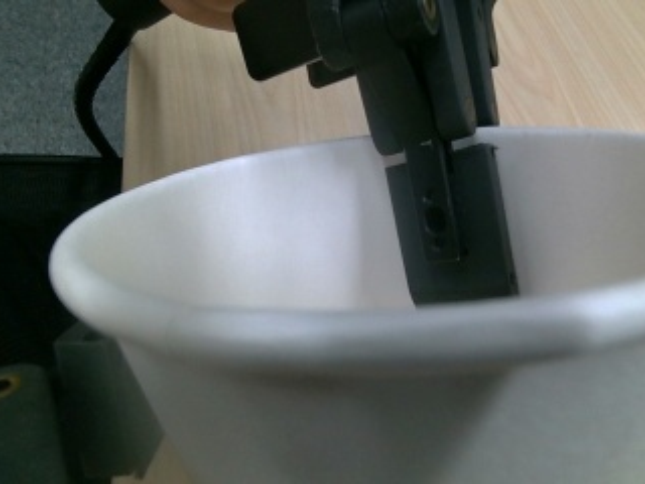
shallower of the spot at [484, 47] and the spot at [299, 99]	spot at [484, 47]
the spot at [484, 47] to the spot at [144, 61] straight line (mm)	190
nearer of the spot at [480, 279] and the spot at [144, 61]	spot at [480, 279]
